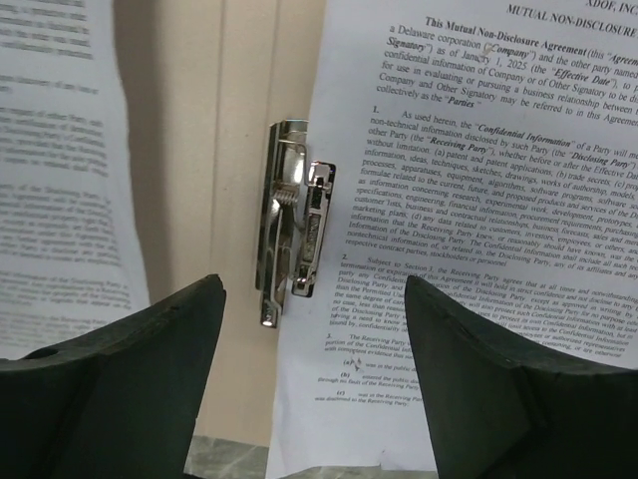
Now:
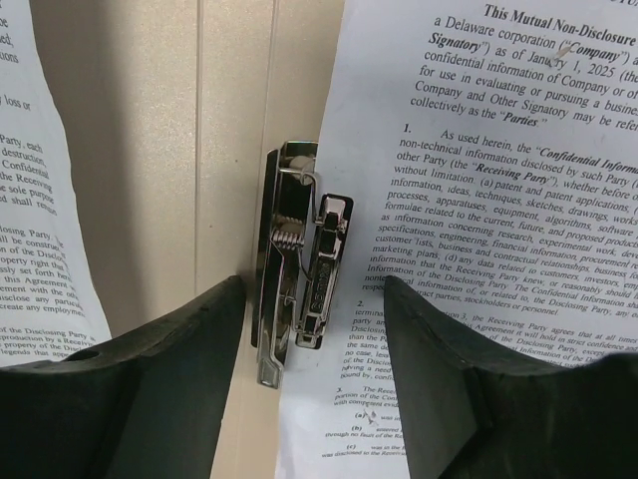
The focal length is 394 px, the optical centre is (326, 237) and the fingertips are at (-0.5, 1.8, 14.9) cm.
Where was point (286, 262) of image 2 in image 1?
[283, 217]
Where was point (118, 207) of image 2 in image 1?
[155, 171]
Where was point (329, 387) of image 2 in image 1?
[320, 333]
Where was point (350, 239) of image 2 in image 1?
[334, 199]
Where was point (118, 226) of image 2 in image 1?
[153, 187]
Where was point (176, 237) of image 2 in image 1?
[198, 195]
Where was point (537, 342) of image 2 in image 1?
[493, 291]
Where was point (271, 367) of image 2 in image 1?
[271, 308]
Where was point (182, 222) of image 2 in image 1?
[203, 182]
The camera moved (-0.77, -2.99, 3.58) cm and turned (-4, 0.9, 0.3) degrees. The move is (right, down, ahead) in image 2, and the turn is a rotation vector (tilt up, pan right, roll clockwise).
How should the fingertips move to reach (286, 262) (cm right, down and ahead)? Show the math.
In image 1: (283, 217)
Lens distortion: small
Without the rotation = (283, 217) rotated by (4, -0.9, -0.3) degrees = (276, 189)
Shift in y = 189 - 262 = -73 px
Pixels from centre = 189 - 237 = -48 px
Depth = (focal length · move down - pixels from centre · move ahead) / shift = (394 · (-2.99) - (-48) · 3.58) / (-73) = (-1178.06 - (-171.84)) / (-73) = -1006.22 / (-73) = 13.8 cm
Right of the camera = (x - centre x) · depth / focal length = (286 - 326) · 13.8 / 394 = -1.4 cm
Down from the camera = (y - centre y) · depth / focal length = (262 - 237) · 13.8 / 394 = 0.9 cm
Offset = (right, down, depth) - fingertips = (-1.4, 0.9, 13.8) - (-0.5, 1.8, 14.9) = (-0.9, -0.9, -1.1) cm
Between the fingers? maybe
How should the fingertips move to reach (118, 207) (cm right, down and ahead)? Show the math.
In image 1: (155, 171)
Lens distortion: small
Without the rotation = (155, 171) rotated by (4, -0.9, -0.3) degrees = (145, 143)
Shift in y = 143 - 207 = -64 px
Pixels from centre = 143 - 237 = -94 px
Depth = (focal length · move down - pixels from centre · move ahead) / shift = (394 · (-2.99) - (-94) · 3.58) / (-64) = (-1178.06 - (-336.52)) / (-64) = -841.54 / (-64) = 13.1 cm
Right of the camera = (x - centre x) · depth / focal length = (118 - 326) · 13.1 / 394 = -6.9 cm
Down from the camera = (y - centre y) · depth / focal length = (207 - 237) · 13.1 / 394 = -1.0 cm
Offset = (right, down, depth) - fingertips = (-6.9, -1.0, 13.1) - (-0.5, 1.8, 14.9) = (-6.4, -2.8, -1.8) cm
Between the fingers? no
